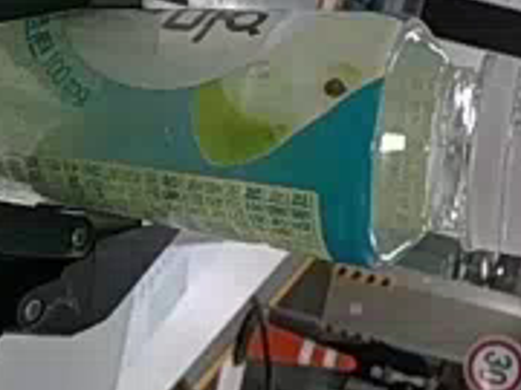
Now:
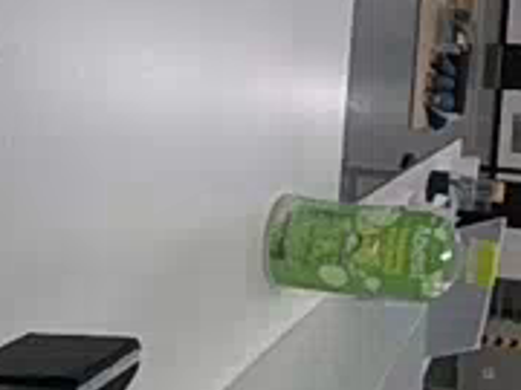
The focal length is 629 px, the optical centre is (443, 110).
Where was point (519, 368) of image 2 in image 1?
[387, 307]
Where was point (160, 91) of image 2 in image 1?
out of view
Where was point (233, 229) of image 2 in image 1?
out of view
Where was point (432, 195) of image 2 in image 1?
hidden
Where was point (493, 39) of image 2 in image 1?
out of view
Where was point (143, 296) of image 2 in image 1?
out of view
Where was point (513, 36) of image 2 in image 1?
out of view
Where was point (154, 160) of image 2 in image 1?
out of view
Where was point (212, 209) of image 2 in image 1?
out of view
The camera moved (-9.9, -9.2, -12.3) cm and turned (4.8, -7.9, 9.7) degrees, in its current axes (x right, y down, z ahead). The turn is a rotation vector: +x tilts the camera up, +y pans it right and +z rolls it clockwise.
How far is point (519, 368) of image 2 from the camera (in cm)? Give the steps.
Match in image 1: (387, 307)
Lens distortion: small
Without the rotation = (387, 307) rotated by (-4.8, 7.9, -9.7) degrees = (513, 366)
Parallax in x = 513 - 519 = -6 px, too small to triangulate
Depth by eye ≈ 785.4 cm
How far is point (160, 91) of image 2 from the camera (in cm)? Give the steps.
Match in image 1: out of view, so can't triangulate
Depth by eye ≈ 30.8 cm
